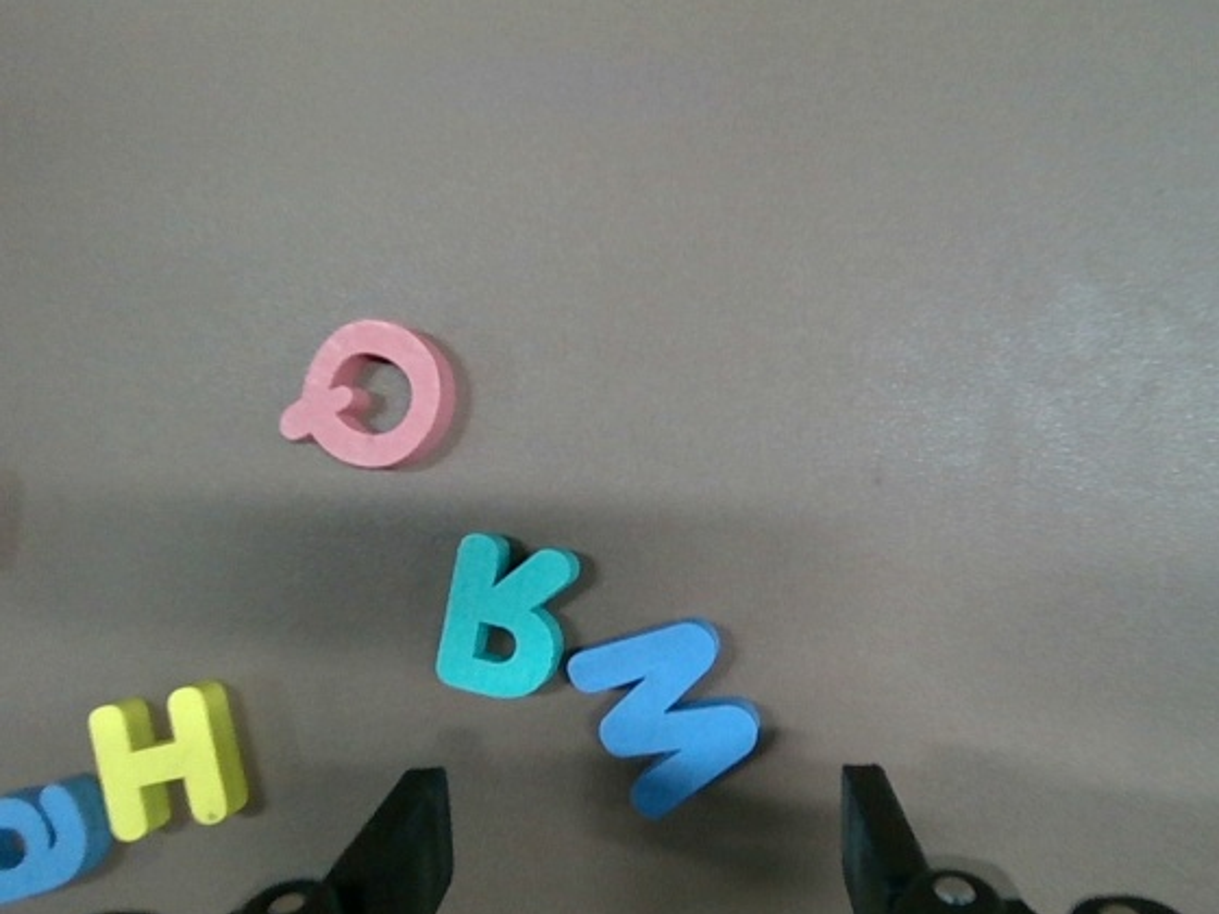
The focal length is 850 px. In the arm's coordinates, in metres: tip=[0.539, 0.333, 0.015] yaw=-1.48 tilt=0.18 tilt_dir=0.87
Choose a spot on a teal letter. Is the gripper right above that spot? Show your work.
Teal letter: pixel (486, 601)
Spot straight below the gripper: (659, 767)
Offset right in the picture ~ -0.037 m
Offset up in the picture ~ 0.035 m
Picture right, in the arm's axes = (cos(yaw), sin(yaw)) = (cos(-1.48), sin(-1.48)) = (0.091, -0.996)
Picture up, in the arm's axes = (-sin(yaw), cos(yaw)) = (0.996, 0.091)
Move = offset right * picture right + offset up * picture up = -0.037 * (0.091, -0.996) + 0.035 * (0.996, 0.091) = (0.031, 0.040) m
New position = tip + move = (0.539, 0.333) + (0.031, 0.040) = (0.570, 0.373) m
Length of the move = sqrt(0.031**2 + 0.040**2) = 0.051 m
Lined up (within 0.02 m)? 0.051 >= 0.02, so no
